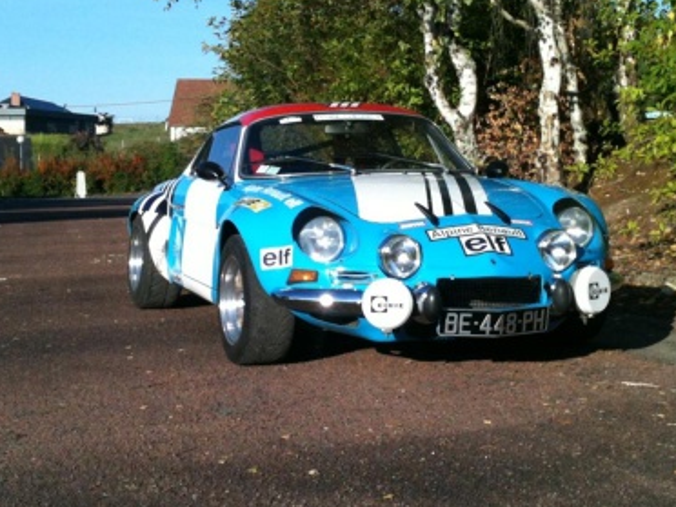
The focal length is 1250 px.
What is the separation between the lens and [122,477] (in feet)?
16.0

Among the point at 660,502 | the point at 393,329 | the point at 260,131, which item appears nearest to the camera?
the point at 660,502

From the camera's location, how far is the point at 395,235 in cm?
669

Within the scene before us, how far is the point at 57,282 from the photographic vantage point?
1175 centimetres

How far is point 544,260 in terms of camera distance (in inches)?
271

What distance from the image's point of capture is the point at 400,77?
62.3 ft

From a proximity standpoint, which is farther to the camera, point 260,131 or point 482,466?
point 260,131

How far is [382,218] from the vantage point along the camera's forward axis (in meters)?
6.84

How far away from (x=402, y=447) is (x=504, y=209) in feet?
7.32

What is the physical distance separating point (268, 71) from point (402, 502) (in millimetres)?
24169

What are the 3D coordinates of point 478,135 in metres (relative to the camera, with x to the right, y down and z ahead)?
(2.04, -1.71, 18.16)

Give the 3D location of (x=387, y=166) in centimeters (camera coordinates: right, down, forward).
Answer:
(32, -57, 815)

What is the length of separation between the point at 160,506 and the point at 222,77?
2678 cm

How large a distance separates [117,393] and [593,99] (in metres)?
12.4

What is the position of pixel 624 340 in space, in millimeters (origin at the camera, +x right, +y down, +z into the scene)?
(1822, 555, 7986)

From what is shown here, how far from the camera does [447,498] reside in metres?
4.56

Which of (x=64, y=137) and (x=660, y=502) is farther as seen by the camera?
(x=64, y=137)

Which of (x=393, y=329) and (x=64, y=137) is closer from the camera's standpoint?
(x=393, y=329)

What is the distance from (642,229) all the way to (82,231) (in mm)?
9750

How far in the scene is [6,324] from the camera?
8999 millimetres

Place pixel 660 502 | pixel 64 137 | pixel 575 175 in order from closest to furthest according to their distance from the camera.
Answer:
pixel 660 502 → pixel 575 175 → pixel 64 137

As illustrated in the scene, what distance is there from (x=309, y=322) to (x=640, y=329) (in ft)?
8.86

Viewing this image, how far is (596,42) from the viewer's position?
52.0ft
